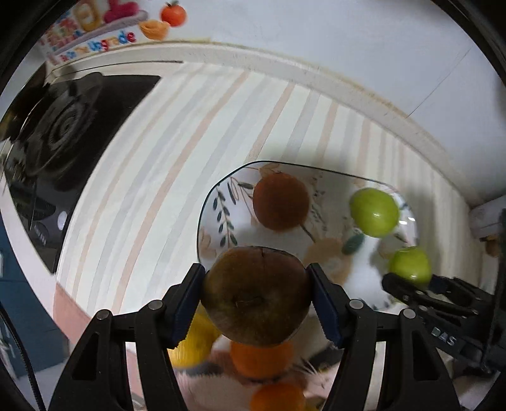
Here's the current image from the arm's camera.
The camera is 0.213 meters above the counter.
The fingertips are 0.078 meters off the counter.
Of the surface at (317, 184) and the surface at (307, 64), the surface at (307, 64) is higher.
